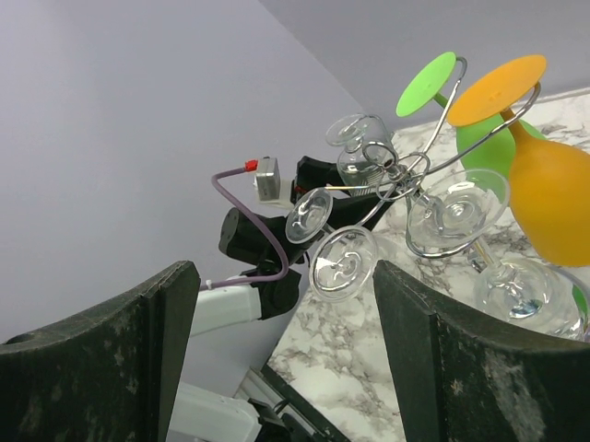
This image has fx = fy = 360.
Question: Give the depth of point (556, 149) relative to the camera. (in inches) Roughly is fine.
Answer: 11 inches

Question: What's the camera's distance to point (513, 250) (inches)? Roughly is fine.
Answer: 22 inches

Question: How far away does point (124, 385) sit from the point where this was shot (inches)? Roughly is fine.
Answer: 3 inches

Question: what is distance of point (80, 219) to the camera
(in inches) Roughly is fine.
Answer: 26 inches

Question: Please identify which of point (62, 257) and point (477, 116) is nearest the camera.
Answer: point (477, 116)

Question: If I'm looking through this camera, how far away is point (199, 87) (inches)? Roughly is fine.
Answer: 31 inches

Question: What is the true 3D distance from point (556, 149) to point (199, 87) (inches)? Roughly is fine.
Answer: 27 inches

